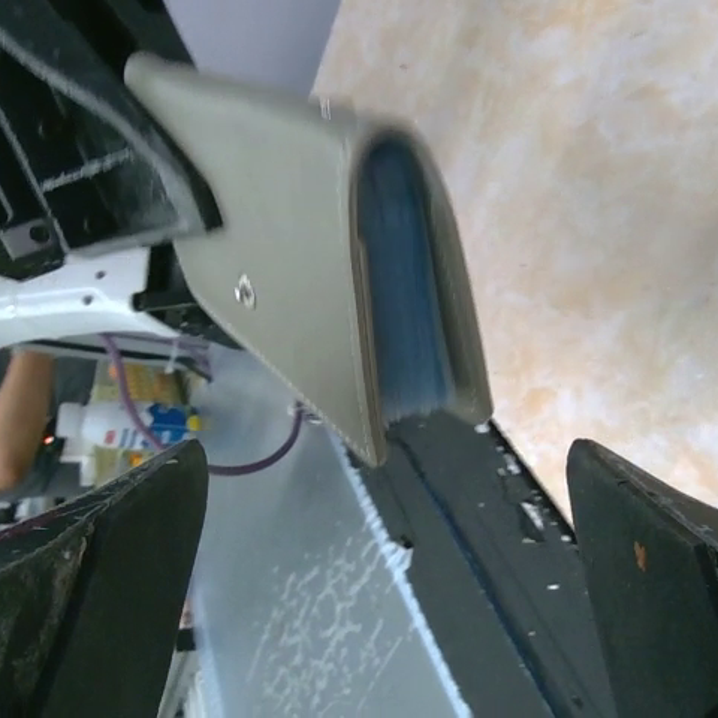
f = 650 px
What distance is the card holder at <280, 256> from the robot's fingertips (centimetres)? No need to be exact. 5 cm.
